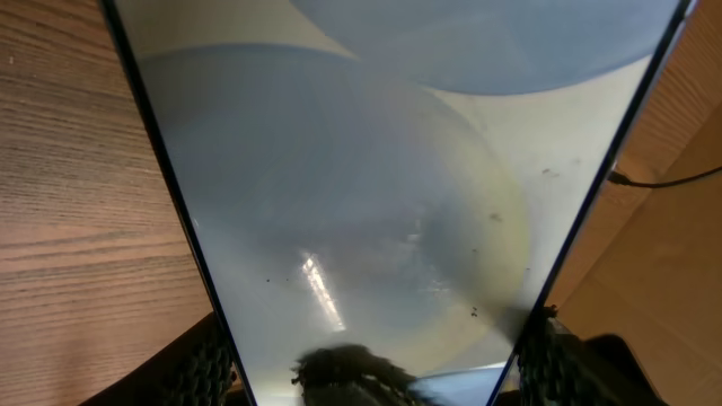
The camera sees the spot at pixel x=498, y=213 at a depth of 70 mm.
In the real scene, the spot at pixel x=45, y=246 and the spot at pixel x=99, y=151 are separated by 72 mm, point to point.
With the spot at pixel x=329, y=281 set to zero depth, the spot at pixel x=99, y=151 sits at 131 mm.
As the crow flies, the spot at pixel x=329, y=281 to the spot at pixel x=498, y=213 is 37 mm.
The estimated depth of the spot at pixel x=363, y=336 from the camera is 89 mm.
